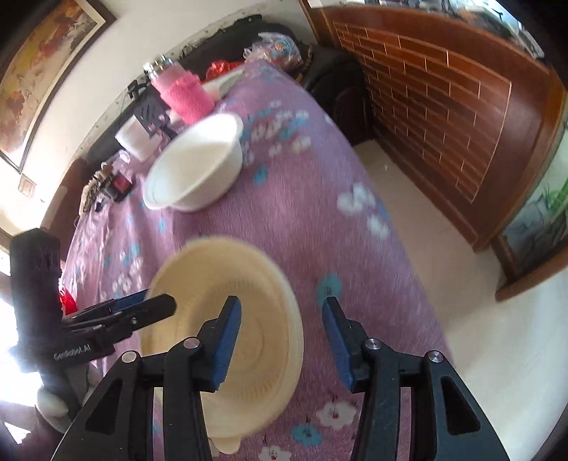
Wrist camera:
camera-to-point [181, 315] distance (inches) = 7.1
nearer to lens (point [152, 274] / the white bowl near [199, 166]) = point [152, 274]
point [301, 248] z distance from camera (inches) = 6.8
